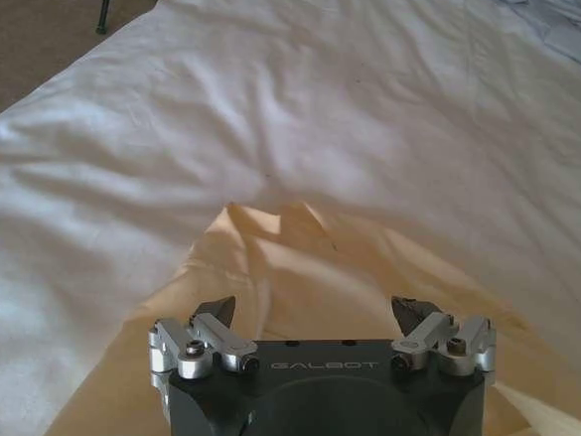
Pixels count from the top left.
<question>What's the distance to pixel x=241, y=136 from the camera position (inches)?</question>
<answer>~14.5 inches</answer>
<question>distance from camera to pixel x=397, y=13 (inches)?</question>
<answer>~24.4 inches</answer>
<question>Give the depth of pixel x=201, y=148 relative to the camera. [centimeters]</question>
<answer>~34.6 centimeters</answer>
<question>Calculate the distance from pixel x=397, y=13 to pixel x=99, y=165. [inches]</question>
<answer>~20.9 inches</answer>
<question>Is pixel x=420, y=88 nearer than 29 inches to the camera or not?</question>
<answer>yes</answer>
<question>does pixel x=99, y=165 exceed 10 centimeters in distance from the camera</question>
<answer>yes</answer>
